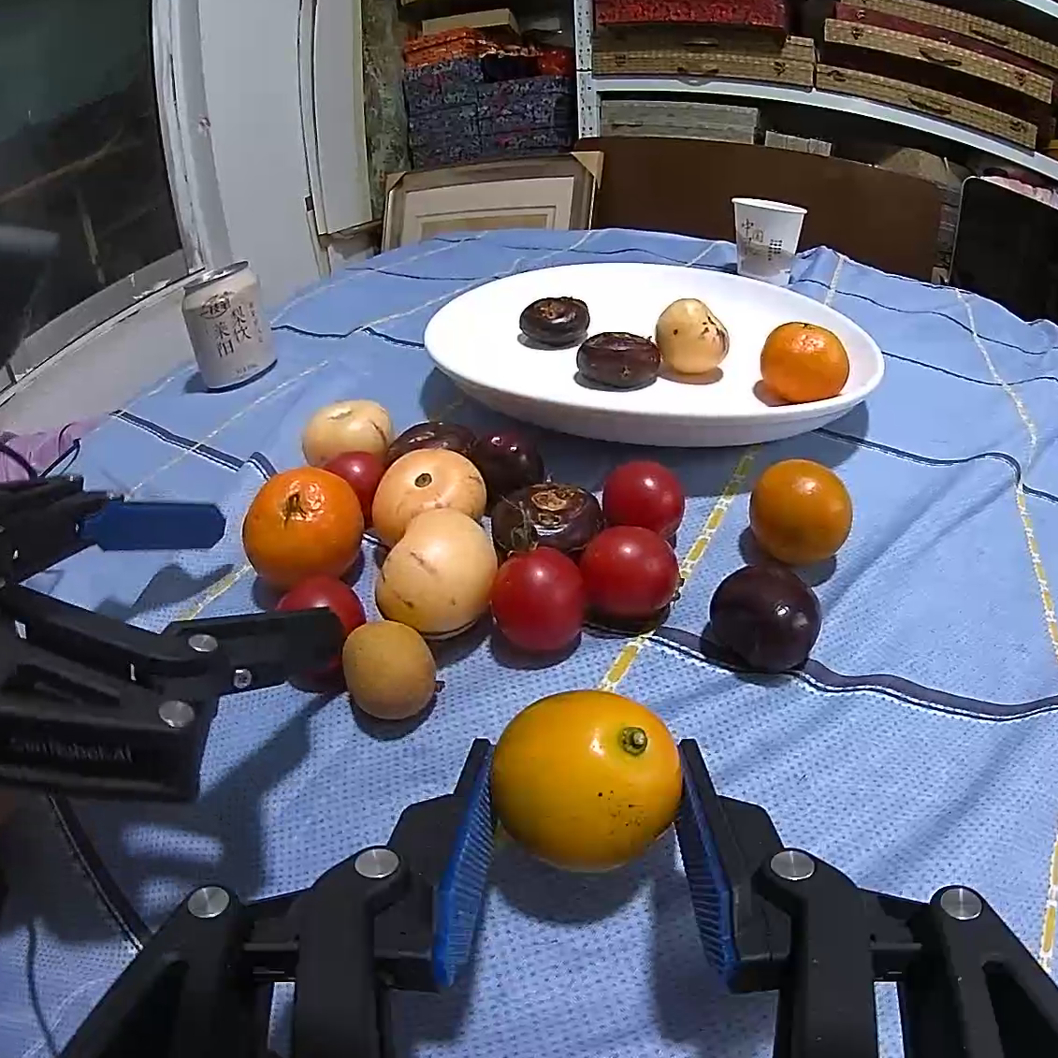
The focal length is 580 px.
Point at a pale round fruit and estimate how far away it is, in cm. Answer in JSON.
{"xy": [388, 663], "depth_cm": 14.6}
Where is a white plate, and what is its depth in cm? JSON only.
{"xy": [477, 341], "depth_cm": 31.0}
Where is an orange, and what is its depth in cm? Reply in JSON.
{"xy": [804, 363], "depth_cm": 24.8}
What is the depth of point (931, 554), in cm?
20.3
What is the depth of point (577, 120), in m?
1.103
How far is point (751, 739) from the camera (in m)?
0.153
